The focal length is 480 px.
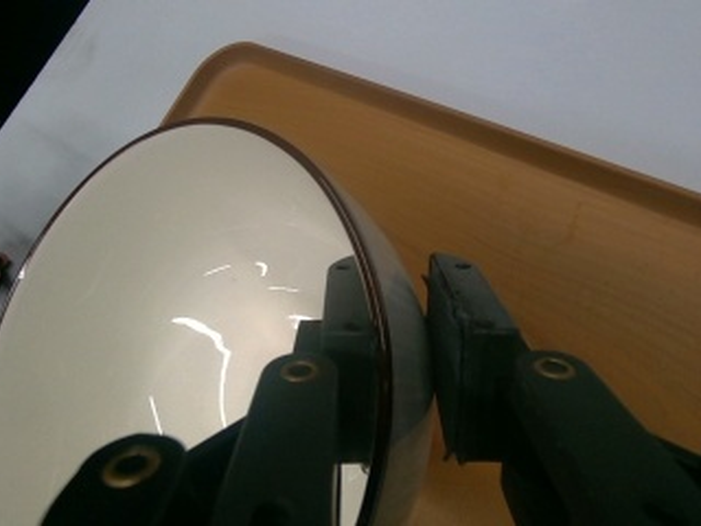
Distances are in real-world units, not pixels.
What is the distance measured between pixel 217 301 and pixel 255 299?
0.015m

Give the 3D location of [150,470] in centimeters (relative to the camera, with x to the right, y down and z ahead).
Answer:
(-2.3, 2.4, 5.4)

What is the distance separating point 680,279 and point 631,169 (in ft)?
0.167

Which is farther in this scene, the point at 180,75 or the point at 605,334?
the point at 180,75

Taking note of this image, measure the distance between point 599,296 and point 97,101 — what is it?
1.214 ft

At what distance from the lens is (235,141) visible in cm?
13.4

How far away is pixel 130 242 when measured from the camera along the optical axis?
171 millimetres

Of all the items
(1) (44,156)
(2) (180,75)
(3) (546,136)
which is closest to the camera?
(3) (546,136)

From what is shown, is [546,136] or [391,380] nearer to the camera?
[391,380]

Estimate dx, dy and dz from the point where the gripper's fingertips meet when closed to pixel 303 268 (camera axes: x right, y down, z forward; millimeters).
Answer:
(-27, -5, 54)

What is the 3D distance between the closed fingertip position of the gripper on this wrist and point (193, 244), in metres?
0.091

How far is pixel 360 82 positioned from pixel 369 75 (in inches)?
0.80

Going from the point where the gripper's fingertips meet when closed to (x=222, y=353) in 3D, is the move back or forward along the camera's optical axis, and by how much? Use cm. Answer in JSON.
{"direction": "forward", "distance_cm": 6.6}

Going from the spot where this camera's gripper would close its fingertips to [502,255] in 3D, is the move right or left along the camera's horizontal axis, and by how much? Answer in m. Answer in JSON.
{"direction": "right", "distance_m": 0.056}

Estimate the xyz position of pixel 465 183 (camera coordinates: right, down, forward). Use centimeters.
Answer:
(5.4, -3.8, 22.5)

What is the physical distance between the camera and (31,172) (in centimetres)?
37.3

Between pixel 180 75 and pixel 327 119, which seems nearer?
pixel 327 119

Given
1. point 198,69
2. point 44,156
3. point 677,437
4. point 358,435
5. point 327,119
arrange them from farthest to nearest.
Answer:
1. point 44,156
2. point 198,69
3. point 327,119
4. point 677,437
5. point 358,435

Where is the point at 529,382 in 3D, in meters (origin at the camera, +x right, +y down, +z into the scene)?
(0.025, 0.017, 0.065)

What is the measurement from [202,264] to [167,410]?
0.187 ft

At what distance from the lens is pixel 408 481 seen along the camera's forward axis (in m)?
0.083

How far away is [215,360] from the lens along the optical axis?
17.9 cm

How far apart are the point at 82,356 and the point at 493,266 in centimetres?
16.8

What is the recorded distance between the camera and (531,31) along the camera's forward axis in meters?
0.238

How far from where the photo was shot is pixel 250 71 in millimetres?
305

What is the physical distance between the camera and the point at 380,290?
0.083m

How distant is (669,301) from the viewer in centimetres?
17.8
